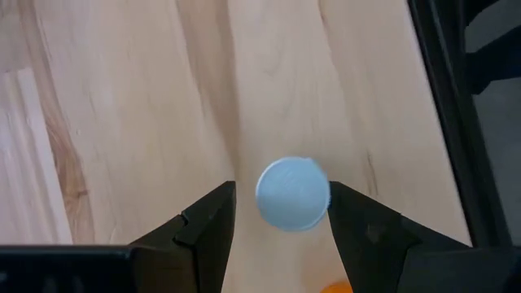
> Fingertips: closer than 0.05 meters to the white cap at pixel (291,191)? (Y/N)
Y
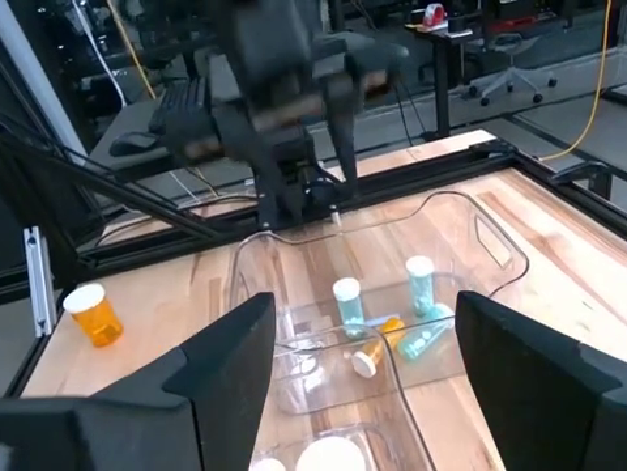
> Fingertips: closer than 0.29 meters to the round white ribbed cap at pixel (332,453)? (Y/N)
Y
